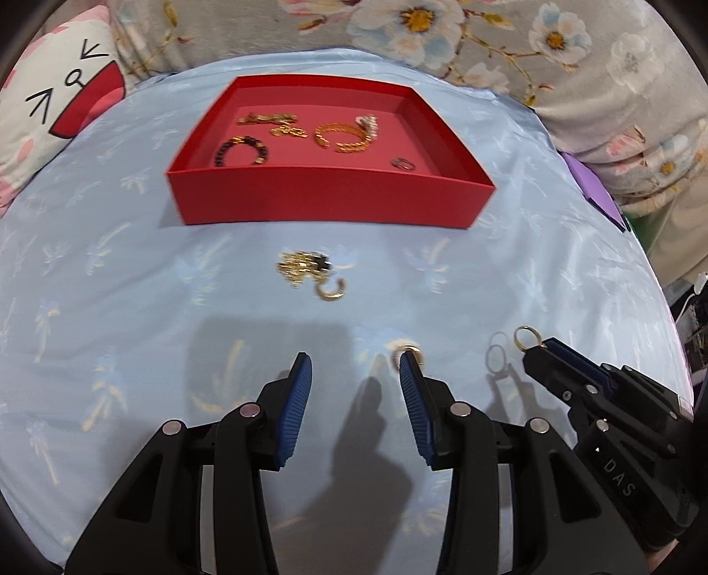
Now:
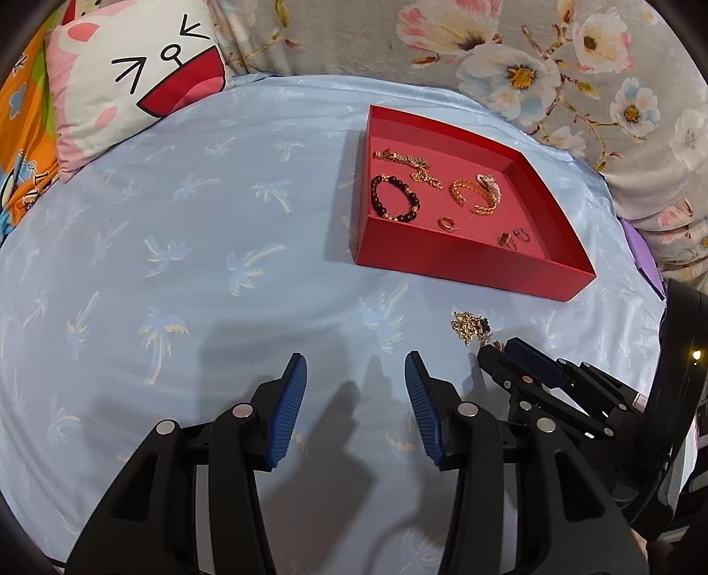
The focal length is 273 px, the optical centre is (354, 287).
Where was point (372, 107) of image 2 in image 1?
[238, 78]
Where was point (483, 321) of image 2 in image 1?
[320, 258]
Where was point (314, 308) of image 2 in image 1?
[140, 272]
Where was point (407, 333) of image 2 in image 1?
[224, 282]
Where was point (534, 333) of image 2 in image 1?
[410, 268]
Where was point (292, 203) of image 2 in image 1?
[147, 185]
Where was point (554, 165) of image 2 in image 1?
[467, 101]
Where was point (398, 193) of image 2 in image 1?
[249, 150]
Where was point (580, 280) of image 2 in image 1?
[472, 195]
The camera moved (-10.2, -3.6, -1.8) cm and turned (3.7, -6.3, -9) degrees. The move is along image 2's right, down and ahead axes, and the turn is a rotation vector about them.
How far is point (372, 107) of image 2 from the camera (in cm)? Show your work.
Match in image 1: (238, 78)
Lens distortion: too large to triangulate
Depth by eye ~ 30.4 cm
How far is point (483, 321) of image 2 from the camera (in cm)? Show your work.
Match in image 1: (320, 258)
Lens distortion: too large to triangulate
Depth by eye ~ 19.7 cm
